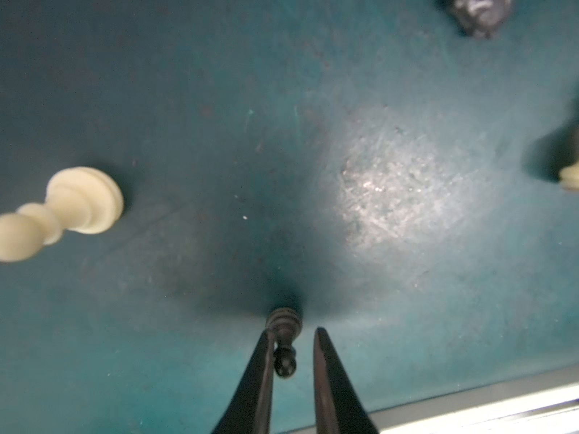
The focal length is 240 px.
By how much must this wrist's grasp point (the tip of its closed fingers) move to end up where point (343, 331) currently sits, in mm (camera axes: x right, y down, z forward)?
(23, 0, 15)

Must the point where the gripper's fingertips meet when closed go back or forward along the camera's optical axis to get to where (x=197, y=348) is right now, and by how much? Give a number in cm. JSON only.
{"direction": "forward", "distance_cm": 1.8}

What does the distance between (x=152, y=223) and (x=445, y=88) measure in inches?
4.23

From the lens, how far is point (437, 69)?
71mm

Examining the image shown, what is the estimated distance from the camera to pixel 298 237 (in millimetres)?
93

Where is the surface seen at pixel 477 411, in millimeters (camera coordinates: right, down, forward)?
(102, 98, 132)

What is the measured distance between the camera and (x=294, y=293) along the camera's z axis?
0.337 ft

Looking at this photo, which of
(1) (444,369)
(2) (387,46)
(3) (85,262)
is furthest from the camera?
(1) (444,369)

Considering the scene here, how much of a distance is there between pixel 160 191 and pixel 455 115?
101mm

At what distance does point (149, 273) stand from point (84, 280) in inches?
1.07

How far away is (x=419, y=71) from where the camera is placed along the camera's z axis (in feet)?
0.234

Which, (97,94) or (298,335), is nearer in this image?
(97,94)

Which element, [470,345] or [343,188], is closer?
[343,188]

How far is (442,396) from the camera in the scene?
0.421 ft

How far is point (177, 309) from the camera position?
106 mm

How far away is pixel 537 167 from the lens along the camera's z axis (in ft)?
0.269

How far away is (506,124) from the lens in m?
0.077

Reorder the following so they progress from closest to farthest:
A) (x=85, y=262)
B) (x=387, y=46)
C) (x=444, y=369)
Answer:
(x=387, y=46)
(x=85, y=262)
(x=444, y=369)

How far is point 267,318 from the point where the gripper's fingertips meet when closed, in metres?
0.017

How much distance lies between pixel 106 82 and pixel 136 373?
121mm

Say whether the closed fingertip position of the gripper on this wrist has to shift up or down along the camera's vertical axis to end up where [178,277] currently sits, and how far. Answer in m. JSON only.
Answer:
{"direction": "up", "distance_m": 0.026}

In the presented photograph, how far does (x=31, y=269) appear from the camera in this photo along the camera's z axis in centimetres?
9.9

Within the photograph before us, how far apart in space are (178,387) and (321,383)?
91 mm

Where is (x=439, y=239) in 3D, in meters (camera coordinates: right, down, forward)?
(0.058, 0.008, 0.093)

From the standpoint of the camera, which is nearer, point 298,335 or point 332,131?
point 332,131

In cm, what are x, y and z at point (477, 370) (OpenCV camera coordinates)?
(9.4, 7.1, 12.1)

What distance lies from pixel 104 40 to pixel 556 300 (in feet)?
0.623
